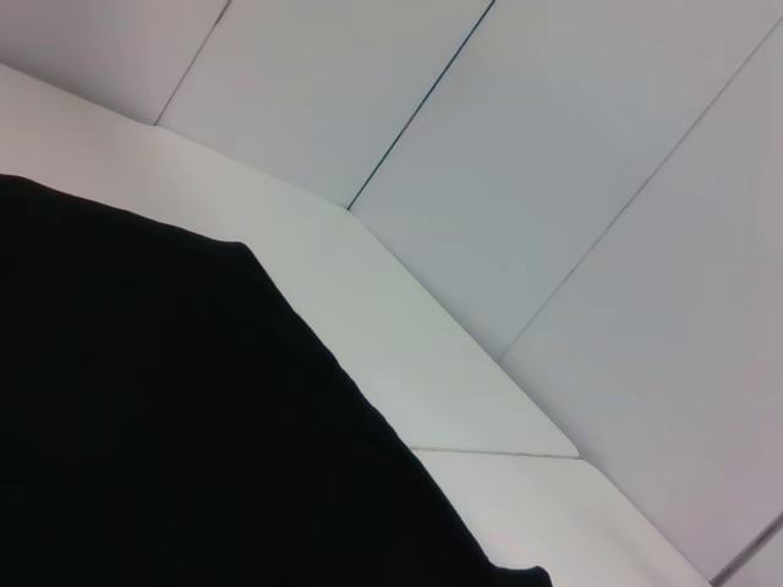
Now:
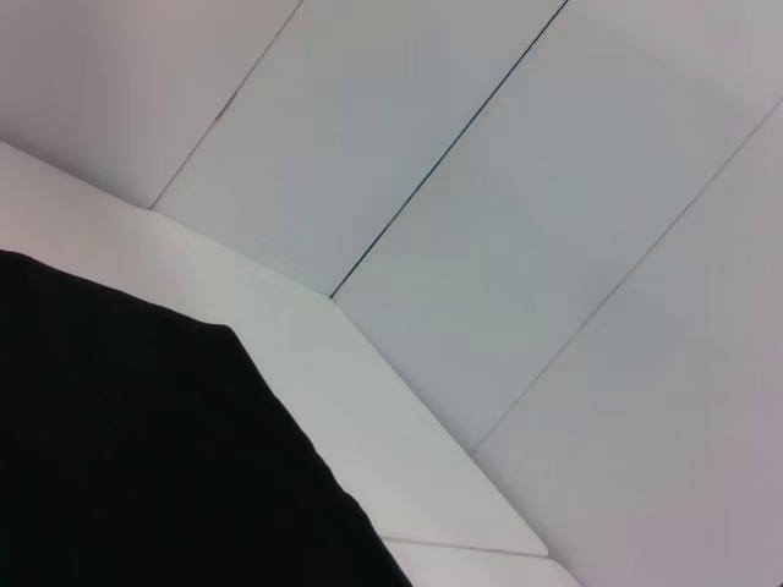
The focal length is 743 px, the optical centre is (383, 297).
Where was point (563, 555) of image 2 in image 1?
[592, 455]
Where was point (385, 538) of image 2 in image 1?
[415, 449]
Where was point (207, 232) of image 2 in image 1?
[216, 147]
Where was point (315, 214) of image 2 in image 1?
[326, 122]
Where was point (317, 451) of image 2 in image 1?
[342, 368]
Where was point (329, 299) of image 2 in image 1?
[347, 210]
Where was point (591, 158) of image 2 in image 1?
[617, 43]
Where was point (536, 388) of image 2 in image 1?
[562, 291]
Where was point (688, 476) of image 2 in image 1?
[720, 373]
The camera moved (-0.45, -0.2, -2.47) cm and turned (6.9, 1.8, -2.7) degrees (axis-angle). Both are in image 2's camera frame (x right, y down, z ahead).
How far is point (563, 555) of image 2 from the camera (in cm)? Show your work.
Match in image 1: (592, 455)
Lens distortion: small
With the camera's turn undone = (592, 455) rotated by (-6.9, -1.8, 2.7) degrees = (564, 559)
Disparity in y = 559 - 555 = 4 px, too small to triangulate
Depth ~ 95.2 cm
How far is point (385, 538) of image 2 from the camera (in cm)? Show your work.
Match in image 1: (415, 449)
Lens distortion: small
With the camera's turn undone = (415, 449) rotated by (-6.9, -1.8, 2.7) degrees = (383, 546)
Disparity in y = 546 - 538 = 8 px, too small to triangulate
Depth ~ 66.1 cm
